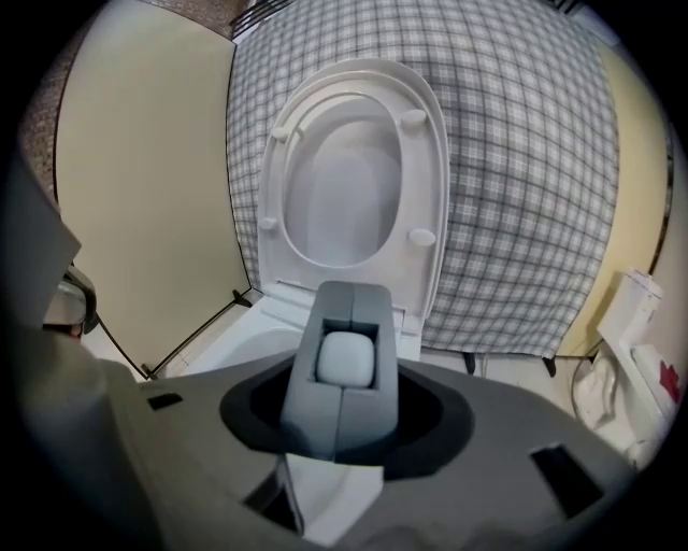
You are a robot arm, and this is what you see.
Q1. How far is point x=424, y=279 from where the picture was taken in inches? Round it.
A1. 10

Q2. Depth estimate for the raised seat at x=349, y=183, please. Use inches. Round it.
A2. 12

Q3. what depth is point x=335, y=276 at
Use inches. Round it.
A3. 12

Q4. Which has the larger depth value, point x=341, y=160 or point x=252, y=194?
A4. point x=252, y=194

